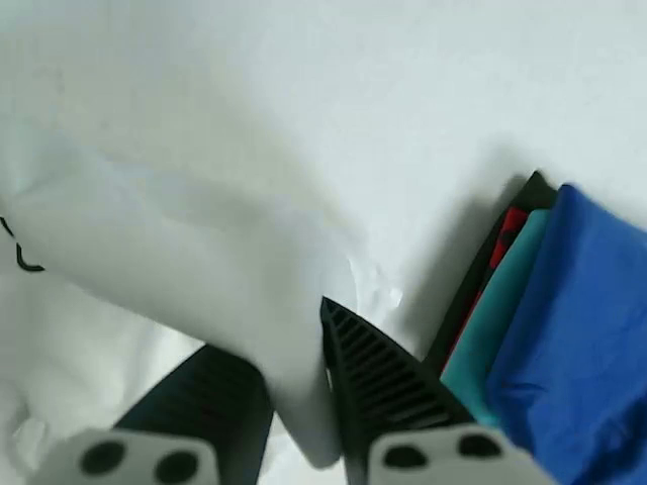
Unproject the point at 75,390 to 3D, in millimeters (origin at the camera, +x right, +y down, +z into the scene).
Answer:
(-143, 82, 255)

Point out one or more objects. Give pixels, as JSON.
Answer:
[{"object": "white shirt", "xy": [183, 244]}]

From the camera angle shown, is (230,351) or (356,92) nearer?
(230,351)

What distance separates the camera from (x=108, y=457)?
0.237 feet

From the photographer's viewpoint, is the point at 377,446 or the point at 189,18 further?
the point at 189,18

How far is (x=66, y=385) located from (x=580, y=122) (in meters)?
0.345

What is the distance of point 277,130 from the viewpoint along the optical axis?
265 mm

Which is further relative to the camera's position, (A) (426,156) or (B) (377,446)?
(A) (426,156)

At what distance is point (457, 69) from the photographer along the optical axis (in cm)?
27.9

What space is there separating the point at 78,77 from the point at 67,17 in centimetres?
3.3

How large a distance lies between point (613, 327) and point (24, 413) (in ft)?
1.029

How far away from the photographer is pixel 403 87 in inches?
10.81

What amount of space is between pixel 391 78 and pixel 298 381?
214mm

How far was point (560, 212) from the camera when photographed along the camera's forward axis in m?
0.231

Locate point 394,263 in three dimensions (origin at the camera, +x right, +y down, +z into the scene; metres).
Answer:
(0.038, 0.012, 0.275)

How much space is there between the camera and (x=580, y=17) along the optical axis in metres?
0.291

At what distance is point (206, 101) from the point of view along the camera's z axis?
259 mm

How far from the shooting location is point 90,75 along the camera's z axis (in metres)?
0.250
